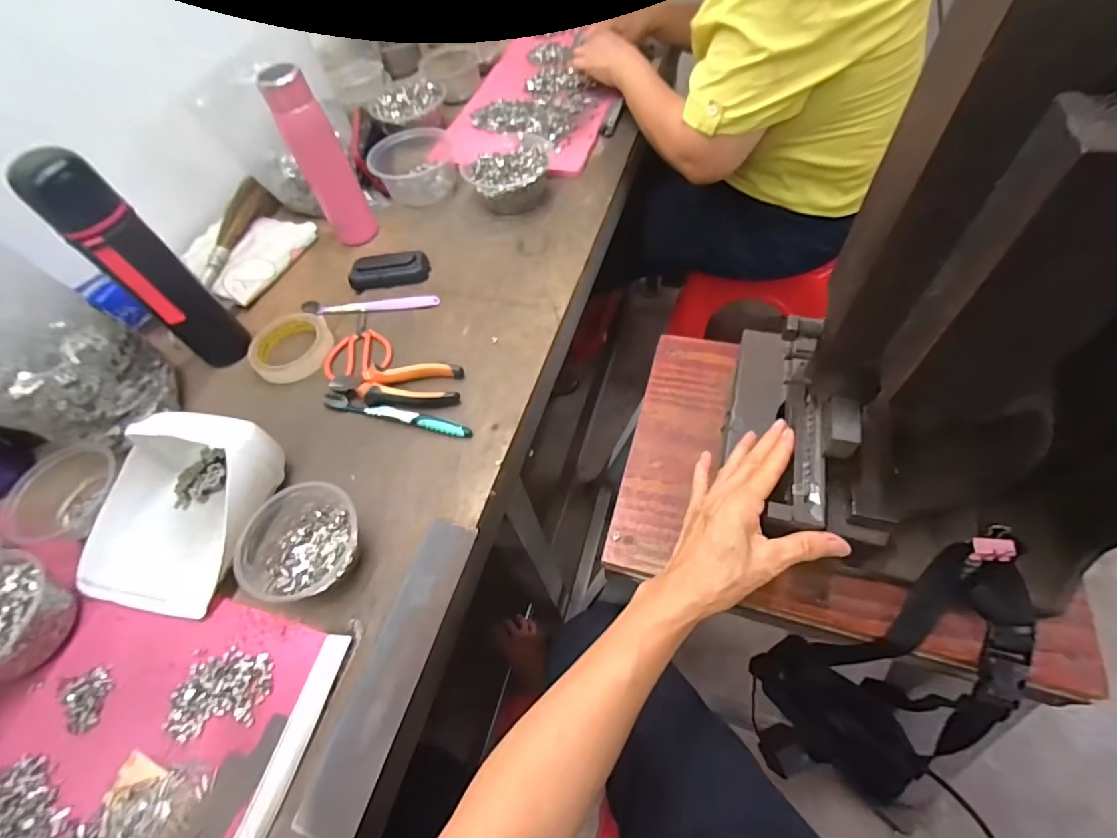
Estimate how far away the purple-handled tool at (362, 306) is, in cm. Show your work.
Opposite edges: (301, 309), (440, 301)
Physical size across the line of sight ≈ 18.4 cm
Size in the image = √((440 - 301)² + (309 - 301)²) = 139 px
Focal length ≈ 500 px
Distance = focal length × physical size / size in the image = 500 × 18.4 / 139 = 66.2 cm
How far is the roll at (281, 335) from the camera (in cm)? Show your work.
Opposite edges: (248, 347), (331, 347)
Physical size across the line of sight ≈ 10.4 cm
Size in the image = 331 - 248 = 83 px
Distance = focal length × physical size / size in the image = 500 × 10.4 / 83 = 62.7 cm
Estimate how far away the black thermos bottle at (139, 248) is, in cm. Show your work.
Opposite edges: (21, 153), (243, 358)
Physical size across the line of sight ≈ 33.1 cm
Size in the image = √((243 - 21)² + (358 - 153)²) = 302 px
Distance = focal length × physical size / size in the image = 500 × 33.1 / 302 = 54.8 cm
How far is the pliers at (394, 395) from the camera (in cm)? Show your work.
Opposite edges: (330, 394), (460, 394)
Physical size across the line of sight ≈ 14.9 cm
Size in the image = 460 - 330 = 130 px
Distance = focal length × physical size / size in the image = 500 × 14.9 / 130 = 57.3 cm
